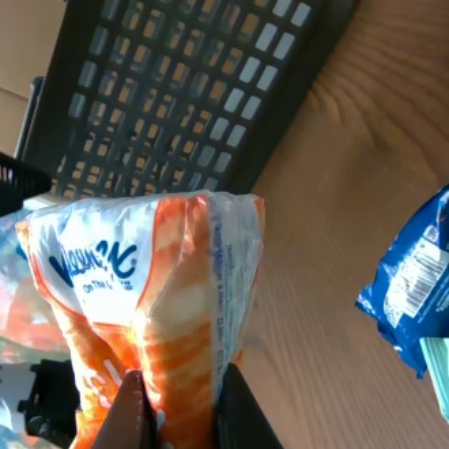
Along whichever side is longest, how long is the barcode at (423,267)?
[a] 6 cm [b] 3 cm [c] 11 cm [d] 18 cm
b
